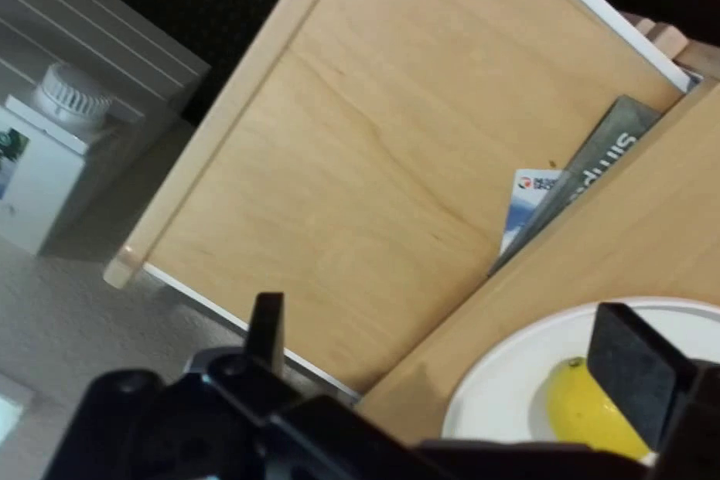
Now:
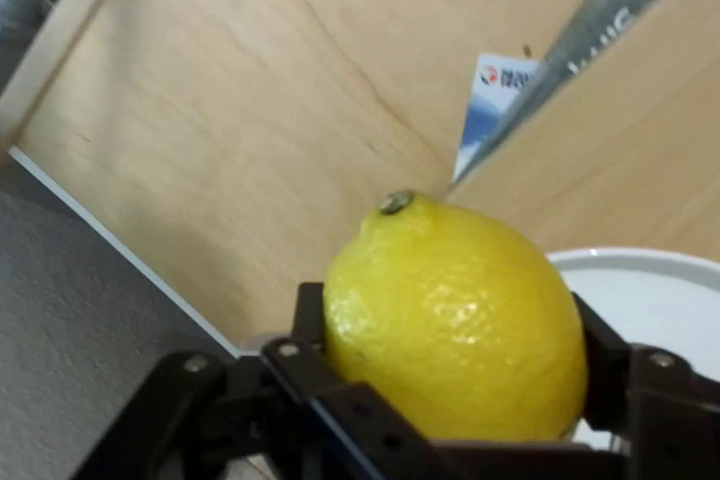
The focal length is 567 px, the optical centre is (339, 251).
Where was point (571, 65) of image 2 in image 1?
[587, 172]
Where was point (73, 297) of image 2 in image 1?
[178, 342]
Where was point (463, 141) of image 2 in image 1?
[507, 227]
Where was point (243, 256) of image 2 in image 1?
[340, 320]
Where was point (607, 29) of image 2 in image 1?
[612, 147]
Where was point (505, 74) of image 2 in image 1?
[536, 181]
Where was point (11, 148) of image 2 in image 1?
[145, 265]
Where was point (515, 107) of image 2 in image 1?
[545, 201]
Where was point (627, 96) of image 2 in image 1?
[632, 207]
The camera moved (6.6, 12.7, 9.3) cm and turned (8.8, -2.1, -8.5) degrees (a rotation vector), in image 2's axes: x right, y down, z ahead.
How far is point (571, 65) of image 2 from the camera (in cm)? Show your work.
Match in image 1: (587, 172)
Lens distortion: small
Without the rotation = (587, 172) rotated by (-8.8, 2.1, 8.5) degrees = (614, 298)
Disparity in y = 298 - 65 = 233 px
Pixels from centre = 298 - 251 = 47 px
Depth = (focal length * move down - pixels from centre * move ahead) / disparity = (567 * 12.7 - 47 * 9.3) / 233 = (7200.9 - 437.1) / 233 = 6763.8 / 233 = 29.0 cm
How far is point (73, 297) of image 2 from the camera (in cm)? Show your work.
Match in image 1: (178, 342)
Lens distortion: small
Without the rotation = (178, 342) rotated by (-8.8, 2.1, 8.5) degrees = (177, 408)
Disparity in y = 408 - 297 = 111 px
Pixels from centre = 408 - 251 = 157 px
Depth = (focal length * move down - pixels from centre * move ahead) / disparity = (567 * 12.7 - 157 * 9.3) / 111 = (7200.9 - 1460.1) / 111 = 5740.8 / 111 = 51.7 cm
